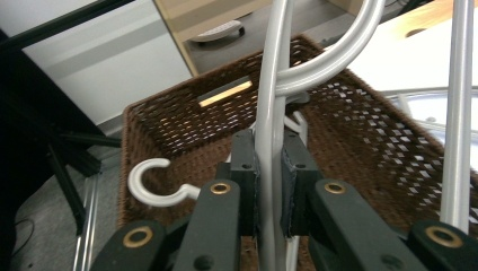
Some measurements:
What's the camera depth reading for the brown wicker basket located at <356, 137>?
11.3in
